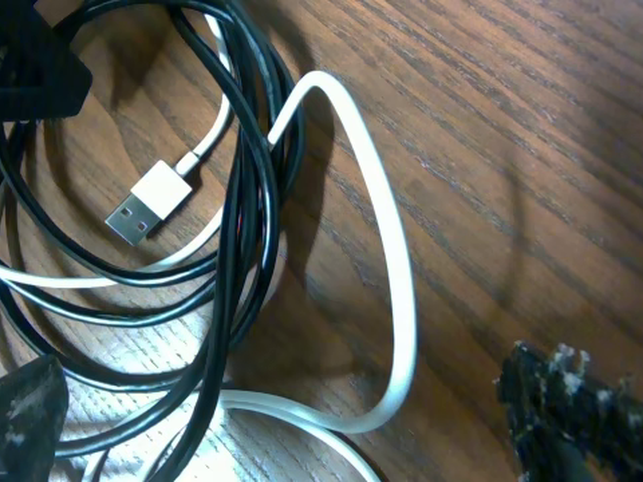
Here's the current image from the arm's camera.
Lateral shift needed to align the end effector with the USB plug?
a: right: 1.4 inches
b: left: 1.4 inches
b
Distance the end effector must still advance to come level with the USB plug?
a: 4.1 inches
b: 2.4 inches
b
